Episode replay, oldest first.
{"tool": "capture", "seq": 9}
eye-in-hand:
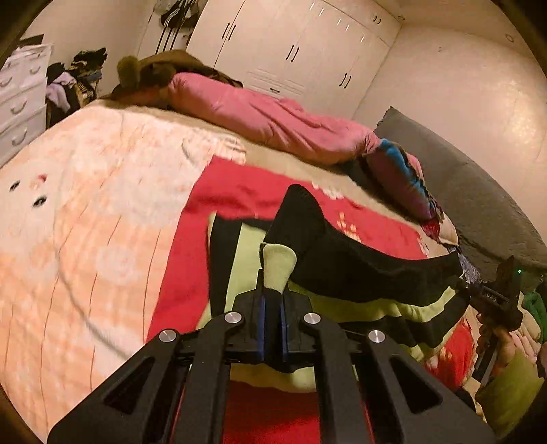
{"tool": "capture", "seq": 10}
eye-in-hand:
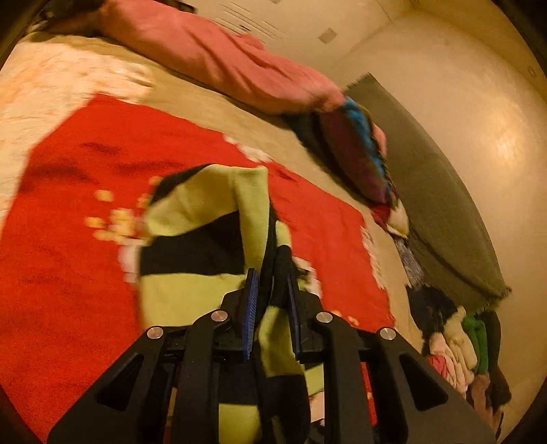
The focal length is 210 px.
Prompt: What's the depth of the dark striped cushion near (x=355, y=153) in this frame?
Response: Roughly 0.688m from the viewpoint.

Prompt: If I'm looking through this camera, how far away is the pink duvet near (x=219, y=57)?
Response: Maybe 0.454m.

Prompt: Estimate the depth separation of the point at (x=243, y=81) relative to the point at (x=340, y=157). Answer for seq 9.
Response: It's 1.200m deeper.

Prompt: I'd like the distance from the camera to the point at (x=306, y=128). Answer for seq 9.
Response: I'd say 0.811m.

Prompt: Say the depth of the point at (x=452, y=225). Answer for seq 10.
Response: I'd say 0.935m.

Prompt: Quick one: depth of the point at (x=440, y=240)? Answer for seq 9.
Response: It's about 0.907m away.

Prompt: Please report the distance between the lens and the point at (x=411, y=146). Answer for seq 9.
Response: 1.513m.

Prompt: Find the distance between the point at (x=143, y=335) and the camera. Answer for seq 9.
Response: Close to 0.183m.

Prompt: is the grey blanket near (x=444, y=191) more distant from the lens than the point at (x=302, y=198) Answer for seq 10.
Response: yes

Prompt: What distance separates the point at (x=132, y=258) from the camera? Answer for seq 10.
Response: Its depth is about 0.201m.

